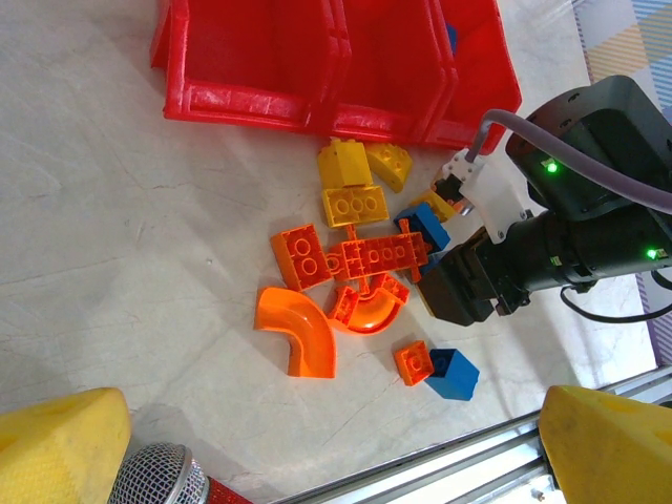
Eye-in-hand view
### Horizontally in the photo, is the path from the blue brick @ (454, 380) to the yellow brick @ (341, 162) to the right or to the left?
Left

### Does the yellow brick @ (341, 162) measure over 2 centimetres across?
Yes

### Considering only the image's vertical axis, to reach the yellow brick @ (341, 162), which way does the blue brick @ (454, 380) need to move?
Up

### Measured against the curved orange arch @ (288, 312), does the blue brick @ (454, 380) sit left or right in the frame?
Right

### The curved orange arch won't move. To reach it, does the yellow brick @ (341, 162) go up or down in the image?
Down

